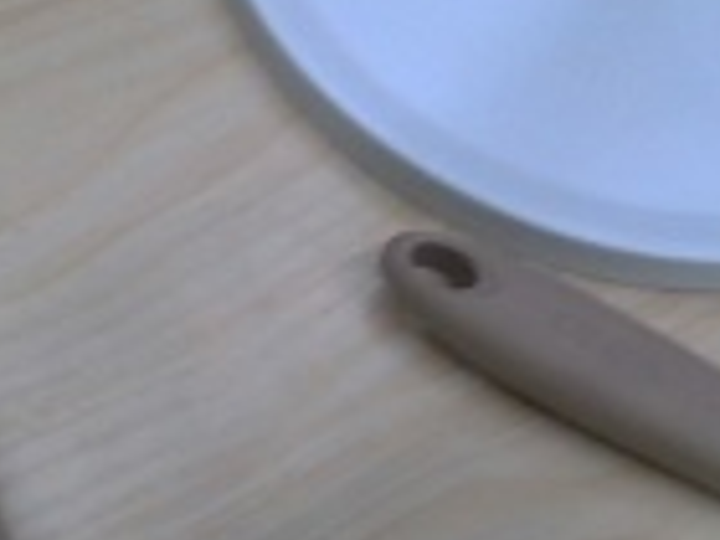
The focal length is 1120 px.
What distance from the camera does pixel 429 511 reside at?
20.6 cm

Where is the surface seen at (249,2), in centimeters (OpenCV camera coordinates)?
(-2.5, -5.9, 24.6)

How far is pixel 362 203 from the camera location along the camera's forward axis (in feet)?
0.773

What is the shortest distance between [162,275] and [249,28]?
6.3 centimetres

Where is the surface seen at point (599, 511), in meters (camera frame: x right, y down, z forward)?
(0.045, 0.045, 0.211)

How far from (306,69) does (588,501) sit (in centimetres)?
10.5

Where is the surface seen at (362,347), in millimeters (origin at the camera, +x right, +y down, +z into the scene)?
(0, 15, 220)

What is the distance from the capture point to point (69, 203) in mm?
225

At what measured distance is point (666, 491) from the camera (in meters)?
0.215

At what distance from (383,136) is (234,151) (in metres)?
0.032

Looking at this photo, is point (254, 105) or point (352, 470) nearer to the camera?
point (352, 470)

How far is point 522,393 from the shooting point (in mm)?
215

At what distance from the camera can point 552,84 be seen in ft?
0.811

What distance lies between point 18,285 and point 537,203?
4.14 inches

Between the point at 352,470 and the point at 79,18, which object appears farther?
the point at 79,18

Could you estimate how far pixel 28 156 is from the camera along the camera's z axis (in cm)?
22.9

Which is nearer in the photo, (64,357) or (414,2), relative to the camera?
(64,357)

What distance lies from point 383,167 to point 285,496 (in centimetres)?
7.3

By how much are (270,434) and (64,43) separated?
10.0 cm

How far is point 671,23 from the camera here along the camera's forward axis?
261 mm

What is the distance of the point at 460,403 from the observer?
0.712ft
